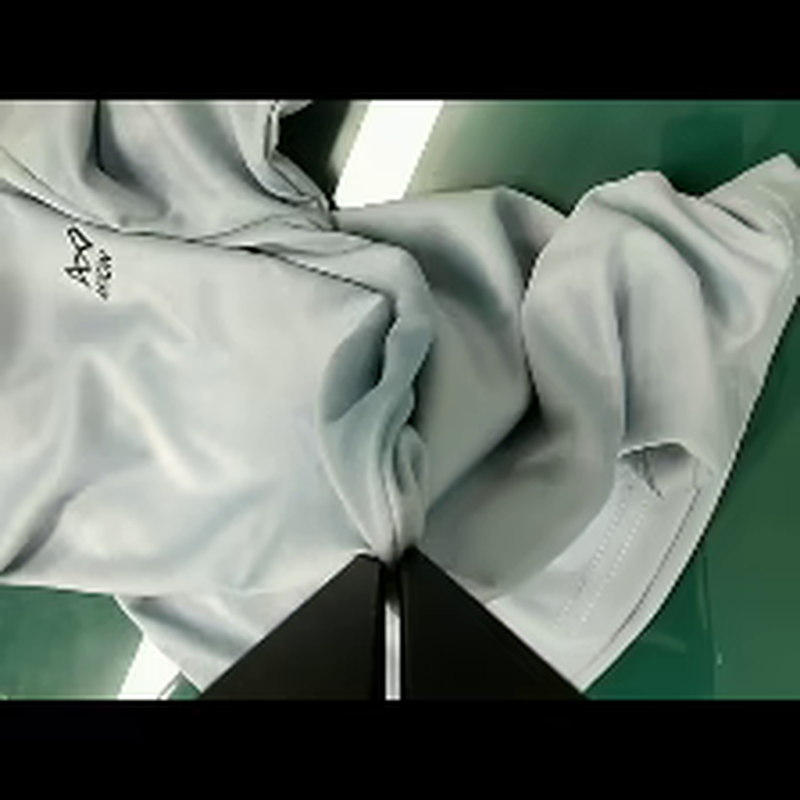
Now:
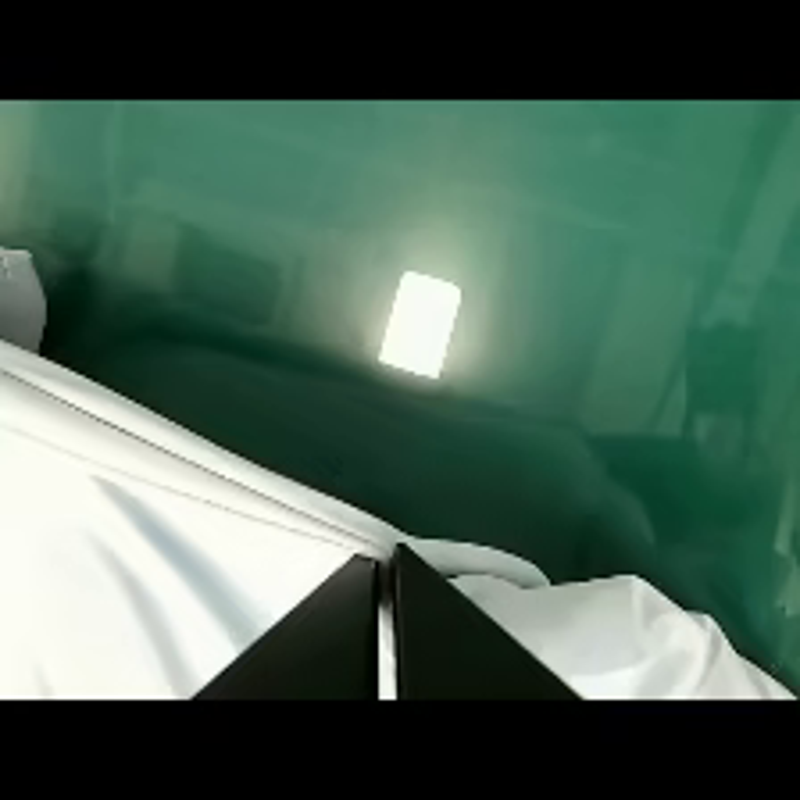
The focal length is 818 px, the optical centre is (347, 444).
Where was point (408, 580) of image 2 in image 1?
on the gripper
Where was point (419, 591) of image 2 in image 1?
on the gripper
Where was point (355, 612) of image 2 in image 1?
on the gripper
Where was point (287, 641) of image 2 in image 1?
on the gripper
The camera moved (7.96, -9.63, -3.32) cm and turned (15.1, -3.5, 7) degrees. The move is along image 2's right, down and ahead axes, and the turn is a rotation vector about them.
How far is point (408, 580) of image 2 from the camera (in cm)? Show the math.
In image 1: it moves with the camera, so can't triangulate
Depth ≈ 14.6 cm
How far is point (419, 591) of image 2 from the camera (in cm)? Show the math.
In image 1: it moves with the camera, so can't triangulate
Depth ≈ 14.1 cm
